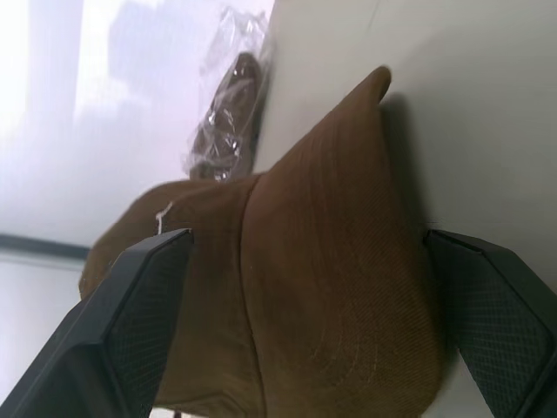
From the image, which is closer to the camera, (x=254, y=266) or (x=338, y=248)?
(x=338, y=248)

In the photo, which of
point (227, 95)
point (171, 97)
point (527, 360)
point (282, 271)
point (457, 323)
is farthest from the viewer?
point (171, 97)

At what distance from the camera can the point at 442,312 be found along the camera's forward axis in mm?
89

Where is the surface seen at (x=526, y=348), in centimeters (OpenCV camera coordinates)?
(4.6, 2.6, 6.4)

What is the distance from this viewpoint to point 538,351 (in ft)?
0.199

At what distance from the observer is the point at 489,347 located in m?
0.074

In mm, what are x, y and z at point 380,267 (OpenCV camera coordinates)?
(28, 15, 93)

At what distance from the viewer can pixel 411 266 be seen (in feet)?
0.296

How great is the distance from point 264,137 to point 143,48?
294 millimetres

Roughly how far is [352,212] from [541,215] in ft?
0.147

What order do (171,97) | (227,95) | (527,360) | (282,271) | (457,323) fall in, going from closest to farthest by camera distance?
(527,360) → (457,323) → (282,271) → (227,95) → (171,97)

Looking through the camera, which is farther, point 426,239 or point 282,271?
point 282,271

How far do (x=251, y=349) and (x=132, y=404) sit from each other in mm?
71

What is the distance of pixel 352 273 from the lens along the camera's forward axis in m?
0.098

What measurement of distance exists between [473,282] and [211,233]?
0.327ft

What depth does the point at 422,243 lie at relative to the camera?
9.6cm

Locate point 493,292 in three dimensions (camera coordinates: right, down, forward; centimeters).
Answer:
(4.5, 1.7, 7.2)

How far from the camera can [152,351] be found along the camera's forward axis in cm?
7.3

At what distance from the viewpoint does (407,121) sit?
0.134 m

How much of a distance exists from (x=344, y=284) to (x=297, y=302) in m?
0.022

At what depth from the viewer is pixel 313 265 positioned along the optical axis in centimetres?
10.8

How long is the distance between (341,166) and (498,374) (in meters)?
0.064
